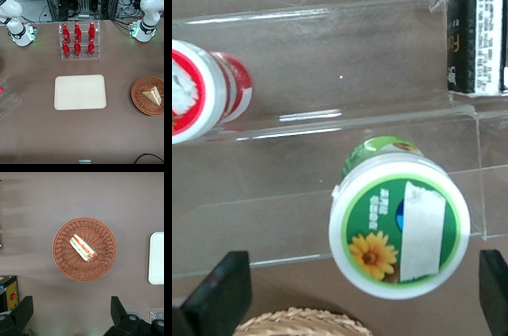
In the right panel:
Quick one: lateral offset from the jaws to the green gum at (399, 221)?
Right by 0.5 in
